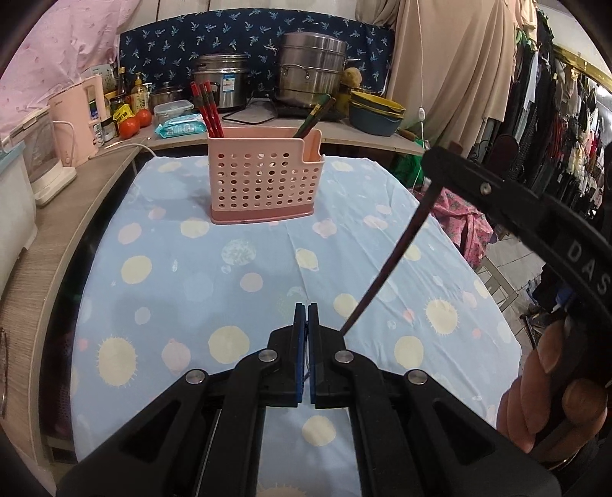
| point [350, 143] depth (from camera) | 73.6 cm |
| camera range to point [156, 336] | 22.1 cm |
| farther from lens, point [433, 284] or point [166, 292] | Point [433, 284] |
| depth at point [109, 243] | 29.2 cm |
